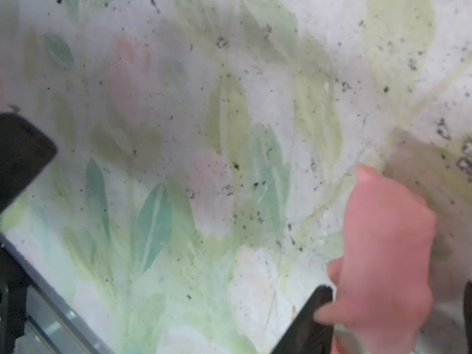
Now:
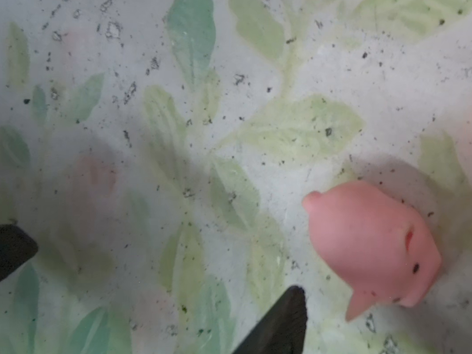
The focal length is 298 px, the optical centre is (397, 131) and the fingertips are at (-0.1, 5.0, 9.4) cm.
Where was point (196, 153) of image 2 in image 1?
out of view
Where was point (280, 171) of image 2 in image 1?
out of view
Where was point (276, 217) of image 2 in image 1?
[318, 38]
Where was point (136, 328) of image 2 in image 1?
[194, 196]
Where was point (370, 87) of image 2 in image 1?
out of view
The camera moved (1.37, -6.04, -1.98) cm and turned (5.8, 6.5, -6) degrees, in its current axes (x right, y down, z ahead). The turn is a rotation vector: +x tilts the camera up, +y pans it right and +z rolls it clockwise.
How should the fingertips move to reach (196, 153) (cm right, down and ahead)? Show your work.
Same point in image 1: out of view, so can't triangulate
Depth: about 14.5 cm
Right of the camera = (x - centre x) * depth / focal length = (196 - 397) * 14.5 / 298 = -9.8 cm
Down from the camera = (y - centre y) * depth / focal length = (153 - 131) * 14.5 / 298 = 1.1 cm
Offset = (right, down, depth) - fingertips = (-9.8, 1.1, 14.5) - (-0.1, 5.0, 9.4) = (-9.7, -3.9, 5.1) cm
Between the fingers? no
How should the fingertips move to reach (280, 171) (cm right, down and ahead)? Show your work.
Same point in image 1: out of view, so can't triangulate
Depth: about 13.2 cm
Right of the camera: about -5.2 cm
Down from the camera: about 1.6 cm
Offset = (right, down, depth) - fingertips = (-5.2, 1.6, 13.2) - (-0.1, 5.0, 9.4) = (-5.1, -3.4, 3.8) cm
Between the fingers? no
